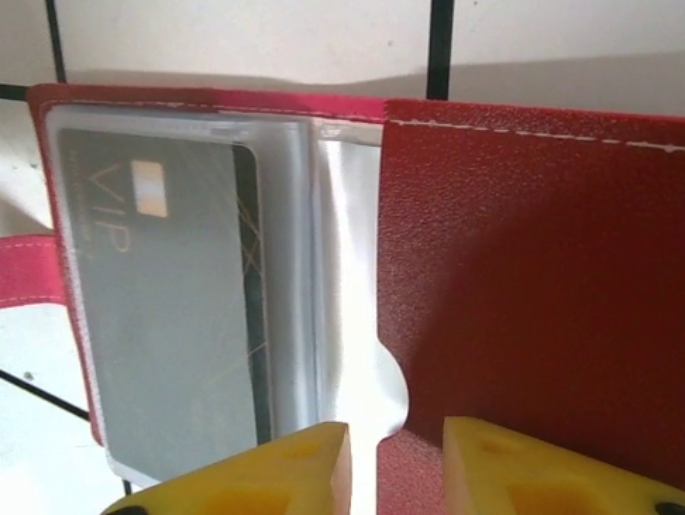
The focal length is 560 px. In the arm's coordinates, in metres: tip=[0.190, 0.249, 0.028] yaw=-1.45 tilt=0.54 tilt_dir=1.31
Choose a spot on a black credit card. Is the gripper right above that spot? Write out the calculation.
Black credit card: at (164, 209)
Where the gripper would land: (418, 423)
Gap right in the image ≈ -0.052 m
Gap up in the image ≈ 0.036 m
Image right, in the arm's axes = (cos(yaw), sin(yaw)) = (cos(-1.45), sin(-1.45)) = (0.121, -0.993)
Image up, in the arm's axes = (-sin(yaw), cos(yaw)) = (0.993, 0.121)
Move = gap right × image right + gap up × image up = -0.052 × (0.121, -0.993) + 0.036 × (0.993, 0.121) = (0.029, 0.056) m
Goal = tip + move = (0.190, 0.249) + (0.029, 0.056) = (0.219, 0.305) m
Length of the move = √(0.029² + 0.056²) = 0.063 m
Lined up (within 0.02 m)? 0.063 ≥ 0.02, so no
